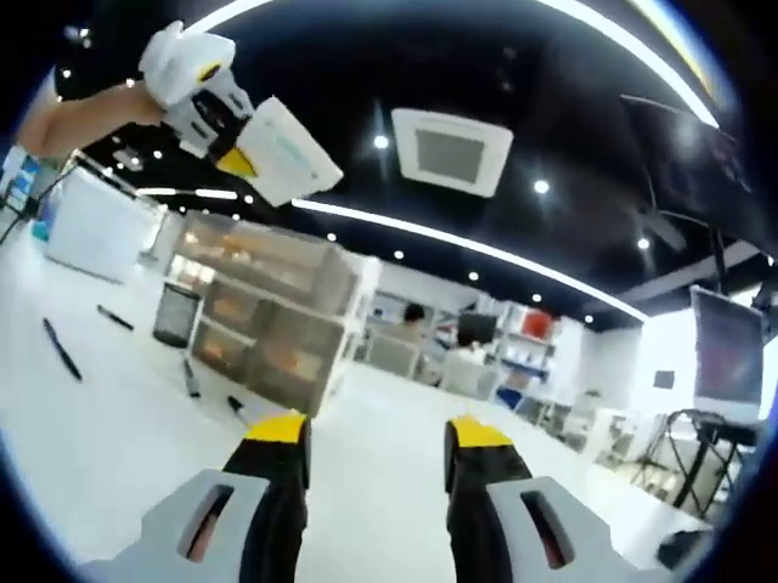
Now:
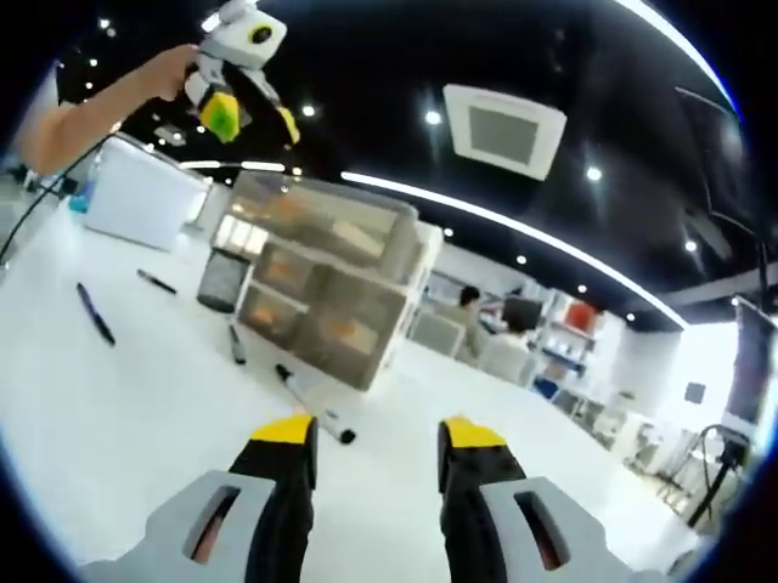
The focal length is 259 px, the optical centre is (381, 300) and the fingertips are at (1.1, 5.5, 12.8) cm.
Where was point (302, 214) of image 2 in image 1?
[245, 253]
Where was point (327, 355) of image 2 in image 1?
[275, 385]
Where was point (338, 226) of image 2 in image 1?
[277, 264]
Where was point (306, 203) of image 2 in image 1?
[248, 242]
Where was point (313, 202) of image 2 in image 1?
[253, 241]
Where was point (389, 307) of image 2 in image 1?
[329, 338]
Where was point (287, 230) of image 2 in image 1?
[232, 268]
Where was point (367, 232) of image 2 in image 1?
[302, 268]
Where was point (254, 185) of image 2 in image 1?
[202, 224]
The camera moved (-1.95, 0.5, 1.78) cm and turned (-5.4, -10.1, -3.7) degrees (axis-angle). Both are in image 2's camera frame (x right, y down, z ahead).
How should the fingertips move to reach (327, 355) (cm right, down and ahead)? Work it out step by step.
Match in image 1: (275, 385)
Lens distortion: small
With the camera's turn undone = (275, 385) rotated by (5.4, 10.1, 3.7) degrees = (323, 350)
Shift in y = 350 - 355 = -5 px, too small to triangulate
Depth by eye ~ 32.2 cm
Right of the camera ~ -6.9 cm
Down from the camera ~ 7.0 cm
Offset = (right, down, depth) - fingertips = (-6.9, 7.0, 32.2) - (1.1, 5.5, 12.8) = (-8.0, 1.5, 19.4) cm
If I closed now, would that point be between the fingertips? no
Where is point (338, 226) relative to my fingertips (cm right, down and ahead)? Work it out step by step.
Match in image 1: (277, 264)
Lens distortion: too large to triangulate
Depth by eye ~ 21.2 cm
Right of the camera ~ -3.6 cm
Down from the camera ~ -6.3 cm
Offset = (right, down, depth) - fingertips = (-3.6, -6.3, 21.2) - (1.1, 5.5, 12.8) = (-4.7, -11.8, 8.4) cm
If I closed now, would that point be between the fingertips? no
